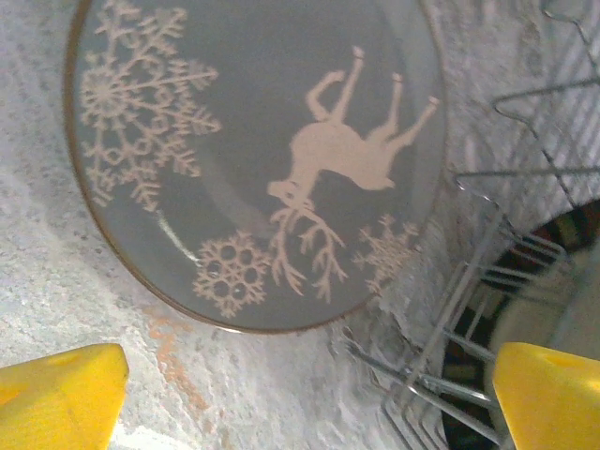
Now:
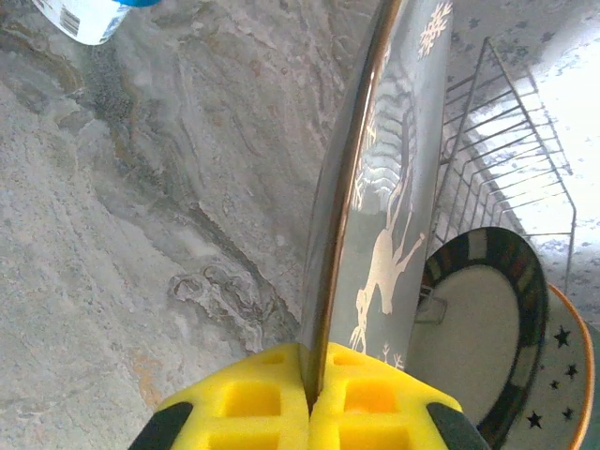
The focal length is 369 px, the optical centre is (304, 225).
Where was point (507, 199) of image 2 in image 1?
out of view
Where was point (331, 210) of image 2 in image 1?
moved
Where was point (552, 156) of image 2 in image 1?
out of view
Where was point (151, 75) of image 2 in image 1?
out of view
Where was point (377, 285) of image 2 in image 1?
moved
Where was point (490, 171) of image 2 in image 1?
out of view
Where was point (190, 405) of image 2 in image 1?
on the gripper
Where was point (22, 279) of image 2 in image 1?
out of view
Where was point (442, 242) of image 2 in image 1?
[556, 190]
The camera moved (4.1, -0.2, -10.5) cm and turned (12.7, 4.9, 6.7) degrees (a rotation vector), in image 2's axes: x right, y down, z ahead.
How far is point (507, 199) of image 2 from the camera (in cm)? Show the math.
Match in image 1: out of view, so can't triangulate
Depth ~ 66.8 cm
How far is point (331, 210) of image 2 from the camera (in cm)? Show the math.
Match in image 1: it moved, so can't triangulate
Depth ~ 6.8 cm
